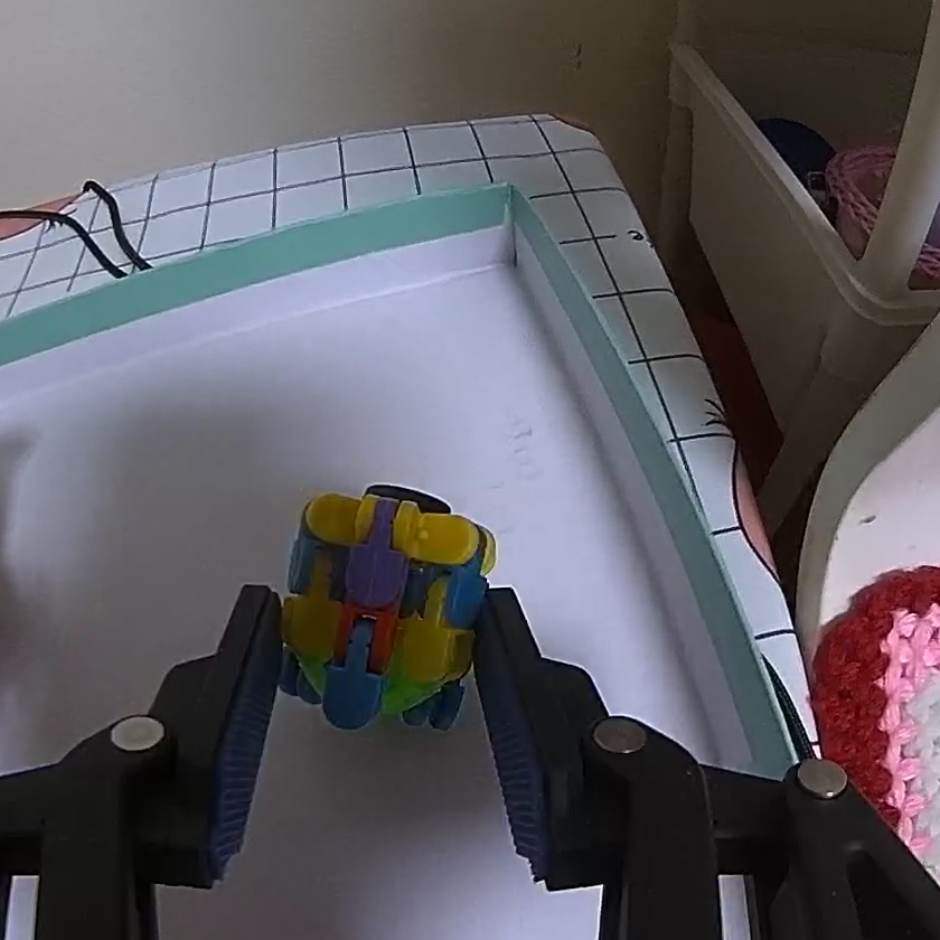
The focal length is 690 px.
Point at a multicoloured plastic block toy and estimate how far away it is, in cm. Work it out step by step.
Pixel: (385, 572)
Edge pixels: (289, 589), (473, 630)
Size in the image = √((473 − 289)² + (630 − 589)²) = 189 px
True size ≈ 3.2 cm
Depth = focal length × true size ÷ size in the image = 690 × 3.2 ÷ 189 = 11.7 cm
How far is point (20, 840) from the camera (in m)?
0.062
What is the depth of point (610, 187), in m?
0.247
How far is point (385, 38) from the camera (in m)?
0.322
